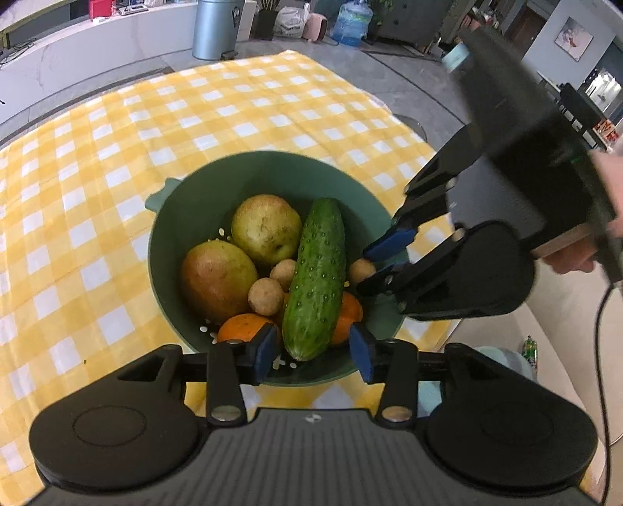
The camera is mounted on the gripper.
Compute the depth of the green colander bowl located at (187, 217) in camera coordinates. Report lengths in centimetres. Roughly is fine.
21 cm

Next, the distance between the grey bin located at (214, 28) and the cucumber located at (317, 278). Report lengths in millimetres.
1568 mm

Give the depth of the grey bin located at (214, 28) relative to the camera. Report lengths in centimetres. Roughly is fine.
107 cm

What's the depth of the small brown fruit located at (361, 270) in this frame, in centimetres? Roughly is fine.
23 cm

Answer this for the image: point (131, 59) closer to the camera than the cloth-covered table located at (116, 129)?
no

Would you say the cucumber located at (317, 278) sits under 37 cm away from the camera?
yes

